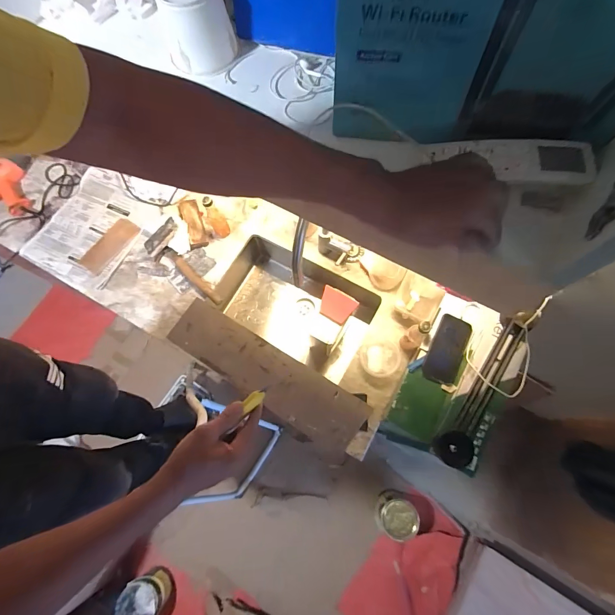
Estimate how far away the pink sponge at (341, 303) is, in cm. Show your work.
Edge pixels: (323, 290), (356, 309)
True span parallel to the image plane: about 11.4 cm
Span in the image = sqrt((356 - 323)^2 + (309 - 290)^2) = 38 px
Focal length: about 340 px
Distance = focal length * true span / span in the image = 340 * 11.4 / 38 = 102.0 cm
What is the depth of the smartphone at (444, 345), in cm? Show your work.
Edge pixels: (459, 318), (434, 382)
True span parallel to the image plane: about 17.6 cm
Span in the image = sqrt((459 - 434)^2 + (382 - 318)^2) = 69 px
Distance = focal length * true span / span in the image = 340 * 17.6 / 69 = 86.7 cm
